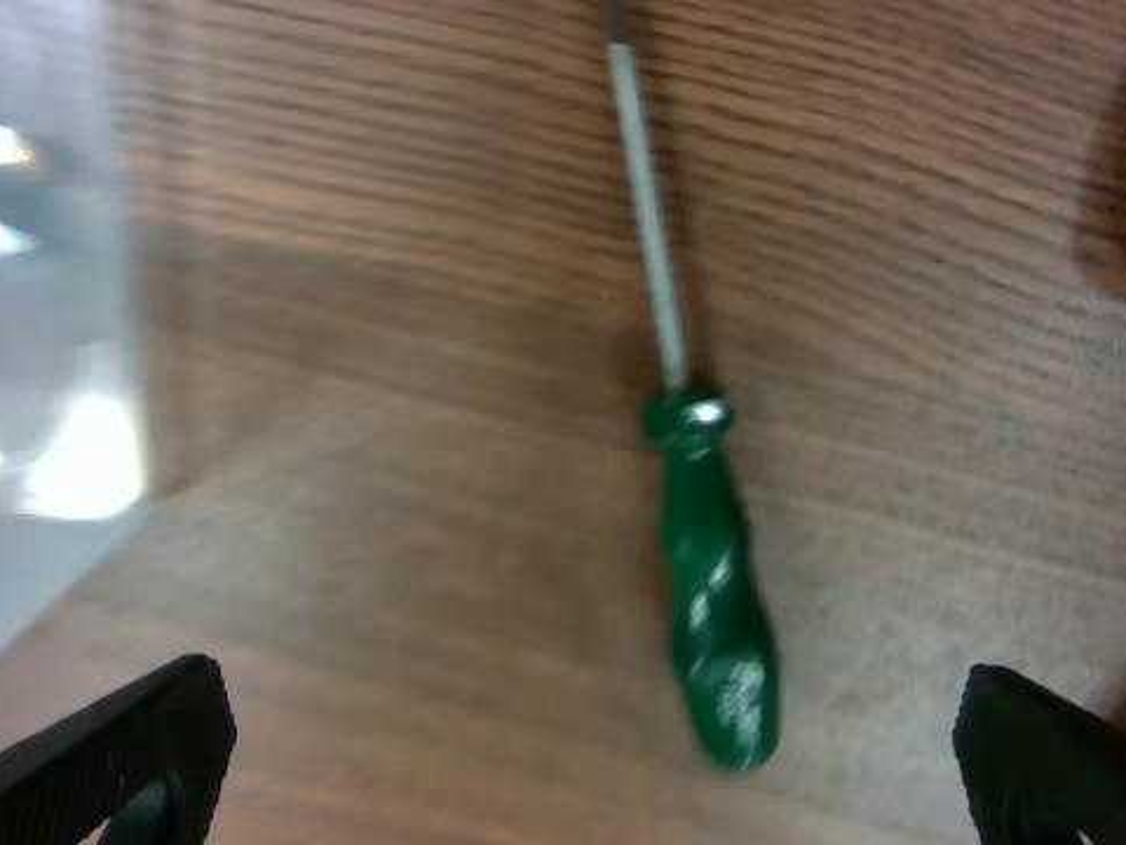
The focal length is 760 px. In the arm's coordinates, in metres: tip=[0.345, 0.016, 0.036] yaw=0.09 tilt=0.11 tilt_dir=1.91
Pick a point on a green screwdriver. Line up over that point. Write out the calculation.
Green screwdriver: at (704, 597)
Going straight down, the gripper lands at: (599, 524)
Offset right in the image ≈ 0.019 m
Offset up in the image ≈ -0.006 m
Image right, in the arm's axes = (cos(yaw), sin(yaw)) = (cos(0.09), sin(0.09)) = (0.996, 0.090)
Image up, in the arm's axes = (-sin(yaw), cos(yaw)) = (-0.090, 0.996)
Move = offset right × image right + offset up × image up = 0.019 × (0.996, 0.090) + (-0.006) × (-0.090, 0.996) = (0.019, -0.004) m
Target = tip + move = (0.345, 0.016) + (0.019, -0.004) = (0.364, 0.012) m
Distance to move = √(0.019² + (-0.004)²) = 0.019 m
Already lined up (within 0.02 m)? 0.019 < 0.02, so yes
